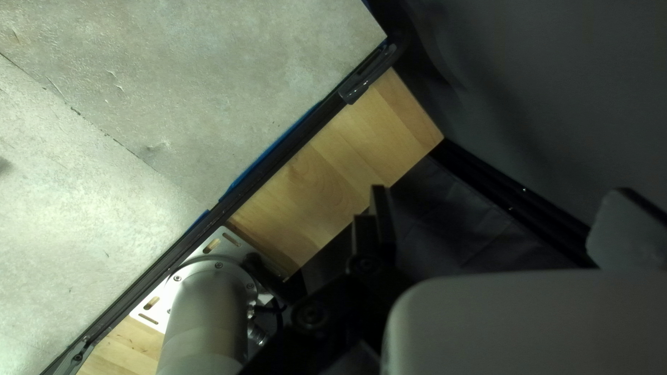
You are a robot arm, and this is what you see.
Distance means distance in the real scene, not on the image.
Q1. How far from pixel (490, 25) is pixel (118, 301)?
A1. Around 565 mm.

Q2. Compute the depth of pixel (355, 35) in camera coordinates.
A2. Around 429 mm.

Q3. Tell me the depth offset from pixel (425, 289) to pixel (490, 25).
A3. Around 308 mm.

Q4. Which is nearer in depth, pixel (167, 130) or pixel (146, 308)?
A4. Pixel (167, 130).

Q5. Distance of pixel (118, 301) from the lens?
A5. Around 497 mm.

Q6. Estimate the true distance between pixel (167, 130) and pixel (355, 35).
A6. Around 242 mm.

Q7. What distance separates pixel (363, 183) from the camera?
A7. Around 513 mm.

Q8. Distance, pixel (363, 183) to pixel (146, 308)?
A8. Around 345 mm.

